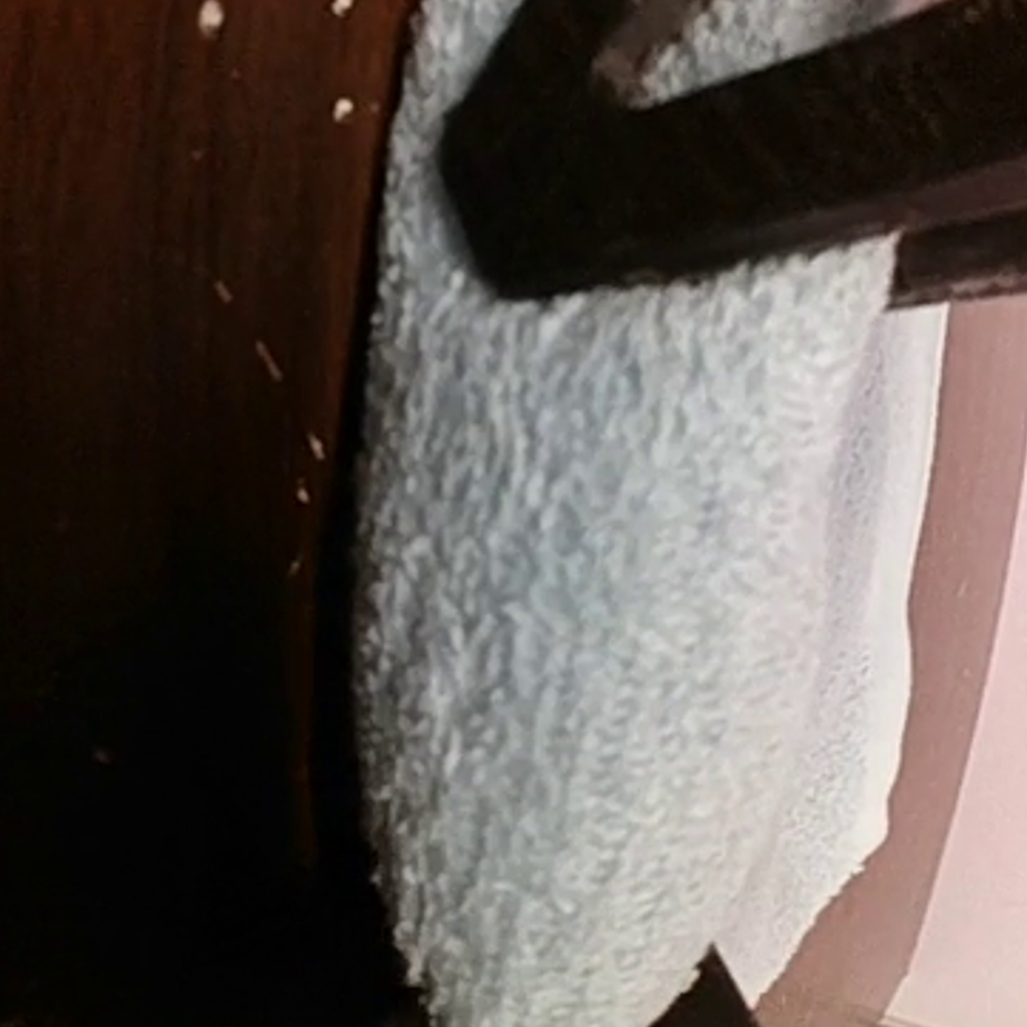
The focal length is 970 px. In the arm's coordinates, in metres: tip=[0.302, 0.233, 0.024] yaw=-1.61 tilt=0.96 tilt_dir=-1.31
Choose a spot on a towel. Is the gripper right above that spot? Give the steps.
Towel: pixel (638, 499)
Spot straight below the gripper: (426, 837)
Error right in the picture ≈ -0.015 m, ignoring height (the point only appears right of the landing spot because of the viewpoint)
Error up in the picture ≈ 0.050 m
Picture right, in the arm's axes = (cos(yaw), sin(yaw)) = (cos(-1.61), sin(-1.61)) = (-0.039, -0.999)
Picture up, in the arm's axes = (-sin(yaw), cos(yaw)) = (0.999, -0.039)
Move = error right * picture right + error up * picture up = -0.015 * (-0.039, -0.999) + 0.050 * (0.999, -0.039) = (0.051, 0.013) m
New position = tip + move = (0.302, 0.233) + (0.051, 0.013) = (0.353, 0.246) m
Length of the move = sqrt(0.051^2 + 0.013^2) = 0.053 m
Lined up (within 0.02 m)? 0.053 >= 0.02, so no
